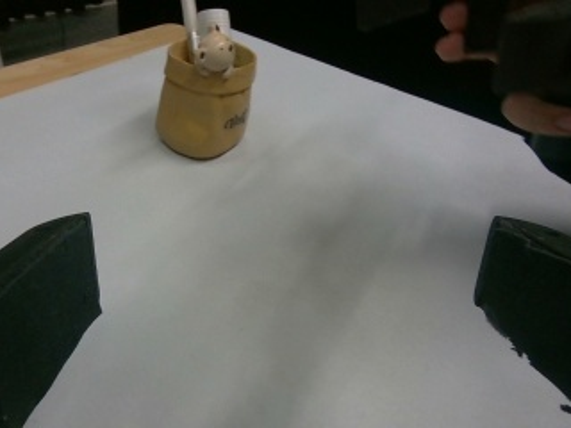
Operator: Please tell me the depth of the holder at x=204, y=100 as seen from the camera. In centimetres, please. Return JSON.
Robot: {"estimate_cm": 29.2}
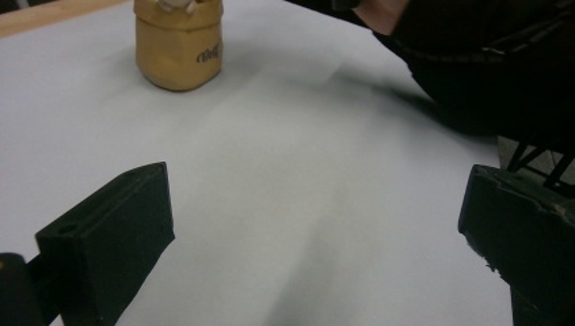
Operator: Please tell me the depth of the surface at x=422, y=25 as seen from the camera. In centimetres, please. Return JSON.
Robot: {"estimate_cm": 25.4}
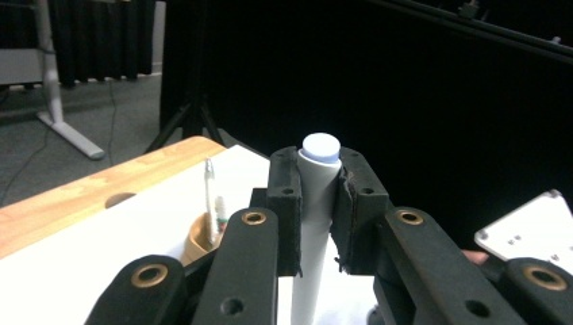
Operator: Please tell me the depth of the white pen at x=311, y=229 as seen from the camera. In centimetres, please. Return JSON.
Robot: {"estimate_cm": 10.2}
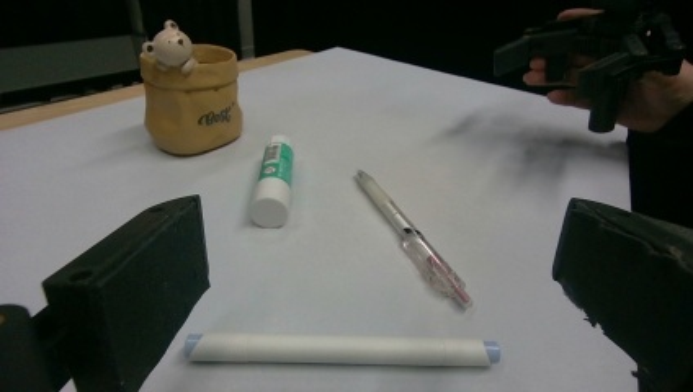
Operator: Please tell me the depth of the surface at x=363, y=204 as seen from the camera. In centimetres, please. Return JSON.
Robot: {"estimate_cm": 27.1}
